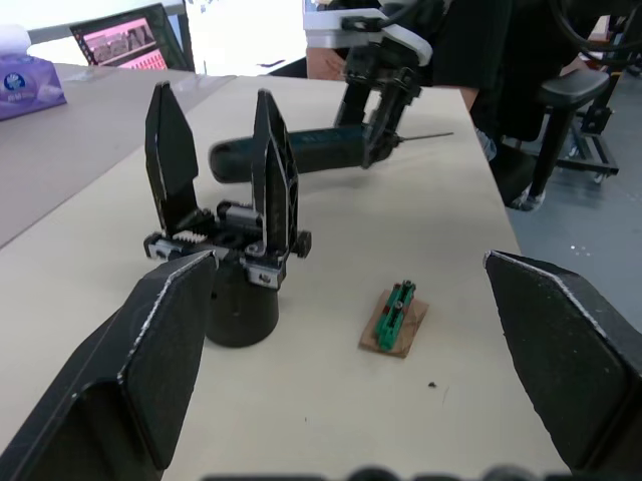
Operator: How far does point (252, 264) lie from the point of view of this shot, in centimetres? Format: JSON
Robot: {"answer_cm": 19.3}
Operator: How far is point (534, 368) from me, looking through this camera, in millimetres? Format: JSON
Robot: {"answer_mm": 81}
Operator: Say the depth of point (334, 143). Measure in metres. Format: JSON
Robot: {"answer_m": 0.338}
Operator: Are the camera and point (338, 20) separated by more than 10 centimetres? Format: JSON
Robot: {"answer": true}
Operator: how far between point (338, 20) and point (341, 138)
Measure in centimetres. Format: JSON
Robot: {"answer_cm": 9.0}
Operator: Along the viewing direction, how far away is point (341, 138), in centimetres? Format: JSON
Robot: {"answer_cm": 34.0}
